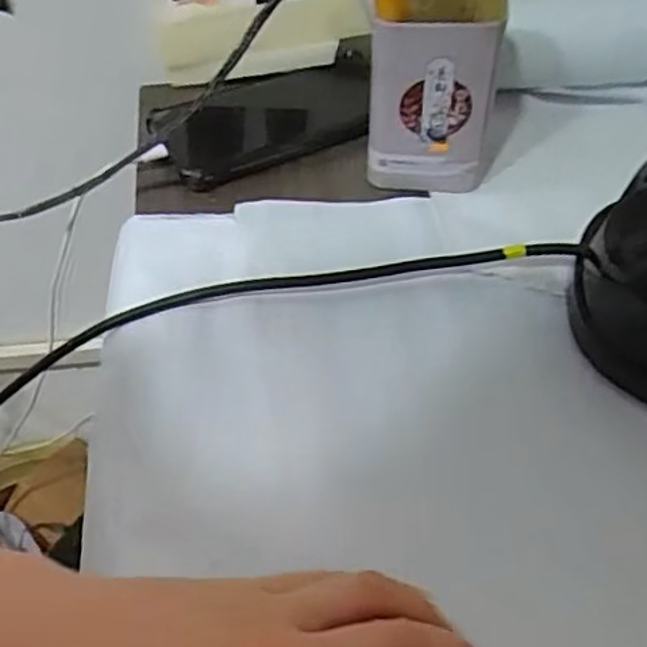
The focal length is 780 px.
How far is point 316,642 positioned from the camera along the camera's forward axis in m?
0.260

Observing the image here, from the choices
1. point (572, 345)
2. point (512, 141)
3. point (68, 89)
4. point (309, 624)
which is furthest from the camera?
point (68, 89)

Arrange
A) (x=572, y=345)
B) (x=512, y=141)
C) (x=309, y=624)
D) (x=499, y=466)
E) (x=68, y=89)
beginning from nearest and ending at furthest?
(x=309, y=624) → (x=499, y=466) → (x=572, y=345) → (x=512, y=141) → (x=68, y=89)

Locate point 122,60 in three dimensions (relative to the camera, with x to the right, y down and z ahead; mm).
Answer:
(-149, -194, 570)

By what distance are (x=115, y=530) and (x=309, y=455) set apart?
100 millimetres

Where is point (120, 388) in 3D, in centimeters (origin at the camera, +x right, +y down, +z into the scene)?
(-10.8, 3.5, 41.4)

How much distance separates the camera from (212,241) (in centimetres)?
45.3

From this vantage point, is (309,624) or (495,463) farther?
(495,463)

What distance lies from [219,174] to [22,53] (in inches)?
8.31

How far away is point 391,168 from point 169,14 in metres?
0.207

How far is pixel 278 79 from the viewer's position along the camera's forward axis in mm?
563

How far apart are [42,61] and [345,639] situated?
0.492 metres

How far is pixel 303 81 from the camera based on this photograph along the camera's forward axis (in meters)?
0.573

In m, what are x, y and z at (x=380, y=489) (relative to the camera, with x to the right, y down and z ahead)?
(0.027, 0.081, 0.378)

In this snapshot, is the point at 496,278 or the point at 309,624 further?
the point at 496,278

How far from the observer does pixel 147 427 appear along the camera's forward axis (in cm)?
40.3

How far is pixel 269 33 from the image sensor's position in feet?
1.836

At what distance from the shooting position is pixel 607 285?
1.328ft

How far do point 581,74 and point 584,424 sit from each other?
0.906 feet

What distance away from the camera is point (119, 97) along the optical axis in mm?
604

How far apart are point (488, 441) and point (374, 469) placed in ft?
0.186

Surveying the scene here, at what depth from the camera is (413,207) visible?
48.7 centimetres

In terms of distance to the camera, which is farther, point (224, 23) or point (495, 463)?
point (224, 23)
